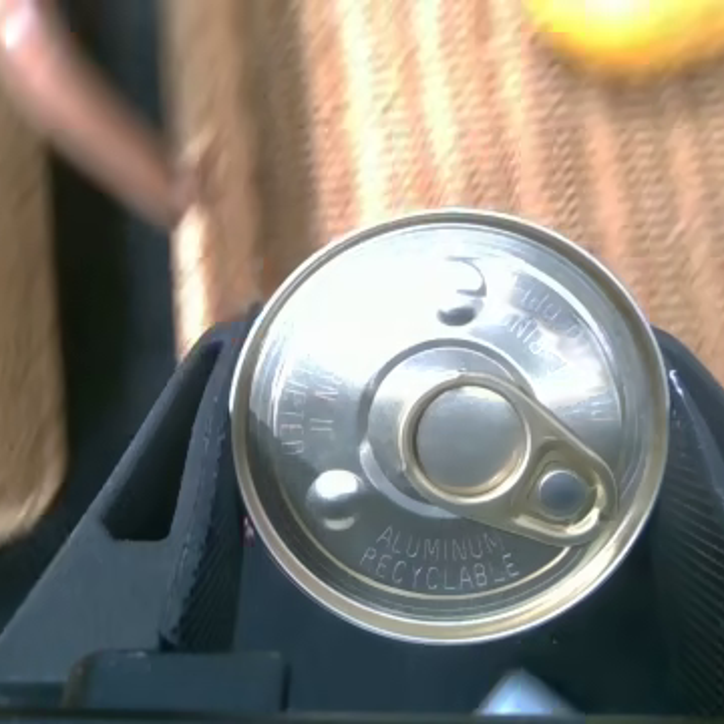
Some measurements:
So how far away from us is the yellow fruit in this picture?
A) 766 millimeters
B) 396 millimeters
C) 205 millimeters
D) 106 millimeters
-> C) 205 millimeters
is the can thinner than 150 millimeters across
A) No
B) Yes
-> B) Yes
At what distance from the camera does the can appear?
A) 101 millimeters
B) 46 millimeters
-> A) 101 millimeters
